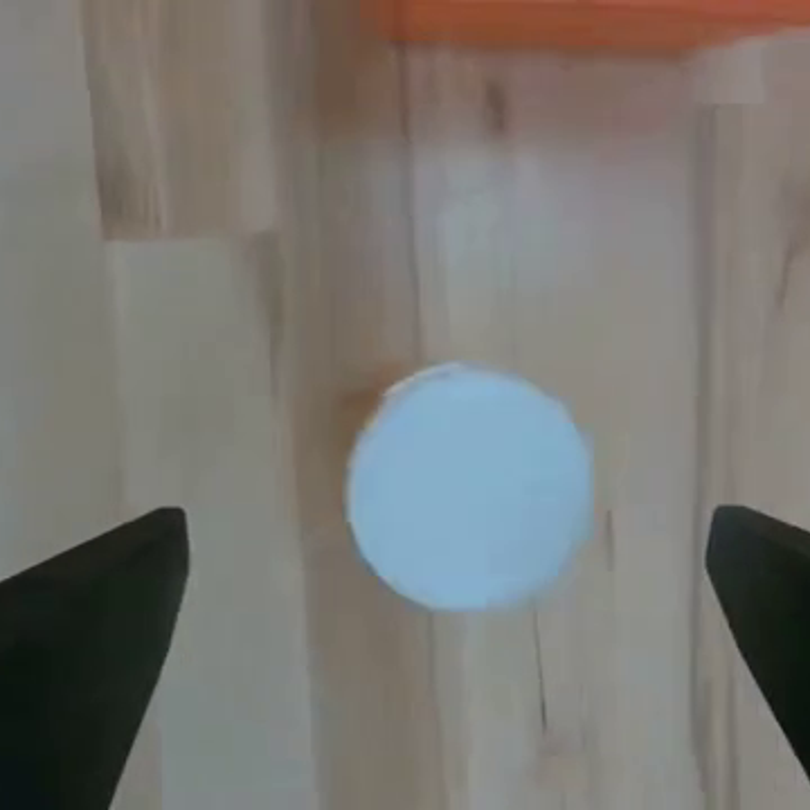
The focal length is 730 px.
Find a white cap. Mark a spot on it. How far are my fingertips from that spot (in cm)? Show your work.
Where the fingertips would meet: pixel (448, 533), depth: about 10.9 cm
White cap: pixel (471, 464), depth: about 12.9 cm
Forward = object depth - fingertip depth = 12.9 - 10.9 = 2.0 cm
Right of the fingertips: about 0.6 cm
Down from the fingertips: about -0.9 cm
Straight-line distance = sqrt(forward^2 + right^2 + down^2) = sqrt(2.0^2 + 0.6^2 + (-0.9)^2) = 2.3 cm
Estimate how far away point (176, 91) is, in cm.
18.0
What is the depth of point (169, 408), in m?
0.19
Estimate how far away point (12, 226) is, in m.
0.18
